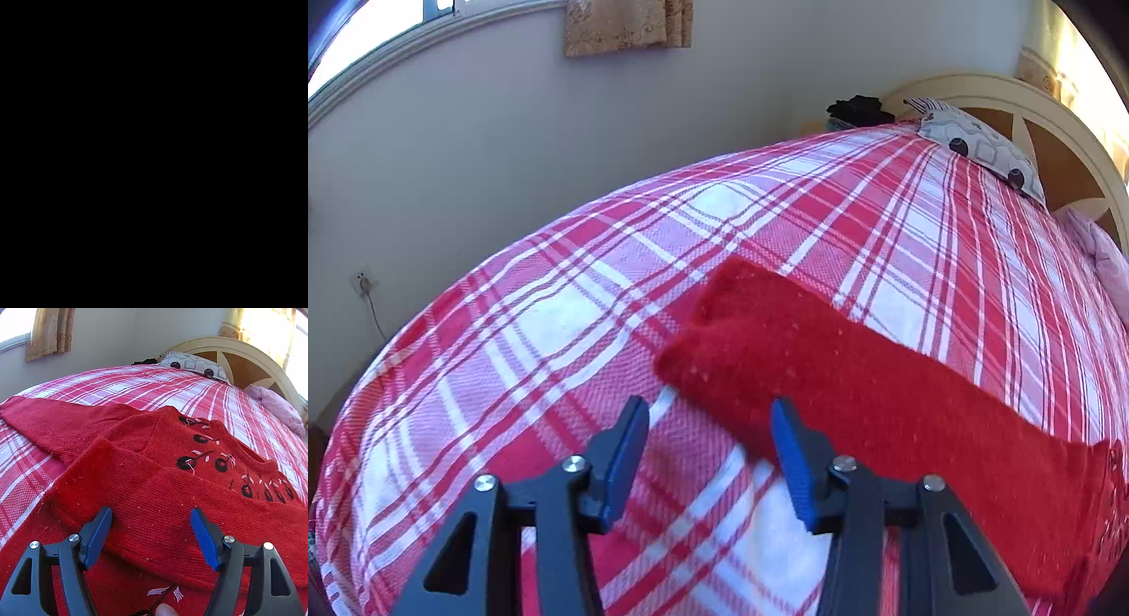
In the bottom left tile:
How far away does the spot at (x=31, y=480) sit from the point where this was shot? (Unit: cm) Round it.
12 centimeters, roughly.
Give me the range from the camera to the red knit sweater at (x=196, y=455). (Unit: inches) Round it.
7 inches from the camera.
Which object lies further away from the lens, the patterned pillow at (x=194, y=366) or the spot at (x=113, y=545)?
It would be the patterned pillow at (x=194, y=366).
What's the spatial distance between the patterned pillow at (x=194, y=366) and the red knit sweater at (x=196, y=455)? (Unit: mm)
1093 millimeters
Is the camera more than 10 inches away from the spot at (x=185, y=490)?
no
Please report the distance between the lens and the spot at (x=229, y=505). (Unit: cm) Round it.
It's 13 centimeters away.
